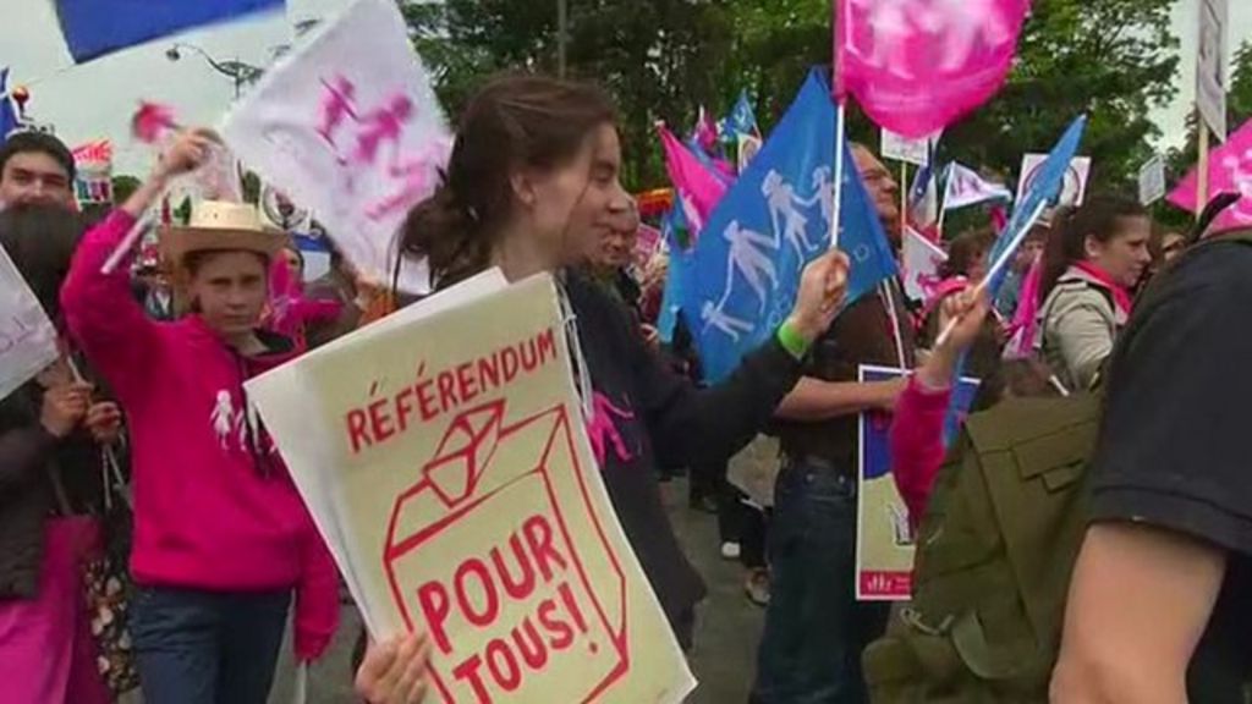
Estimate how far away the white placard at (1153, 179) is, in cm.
807.0
